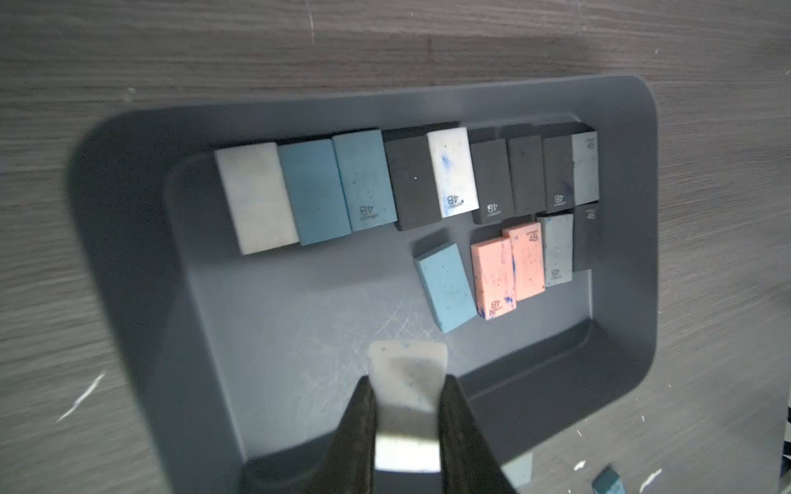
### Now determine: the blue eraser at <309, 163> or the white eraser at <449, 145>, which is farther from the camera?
the white eraser

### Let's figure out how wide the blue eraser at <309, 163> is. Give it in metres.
0.024m

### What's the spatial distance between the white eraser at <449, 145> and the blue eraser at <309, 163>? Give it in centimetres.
7.4cm

